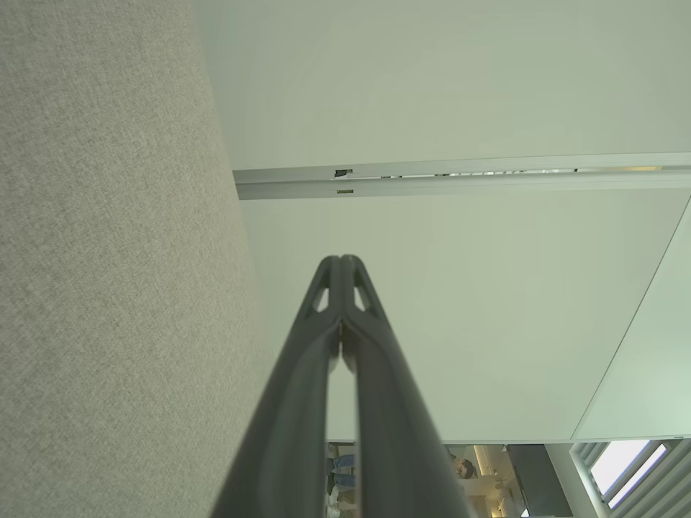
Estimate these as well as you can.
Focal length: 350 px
(1) I'd like the distance from the camera to point (x=245, y=62). Give it in inches.
Solution: 23.8
(2) Distance between point (x=399, y=57) and point (x=304, y=18) please
Give it in inches.
Solution: 6.9
(3) I'd like the distance from the camera to point (x=304, y=18). Give it in inches.
Solution: 22.4
(4) I'm checking: point (x=222, y=222) further than 8 inches from the camera?
Solution: Yes
(5) Which is closer to the camera if you compare point (x=399, y=57) and point (x=488, y=267)?
Solution: point (x=399, y=57)
(6) camera to point (x=384, y=89) distance pls
Give it in inches.
Solution: 24.5
(7) Quick one: depth of point (x=87, y=21)? Give it in inches.
Solution: 6.8
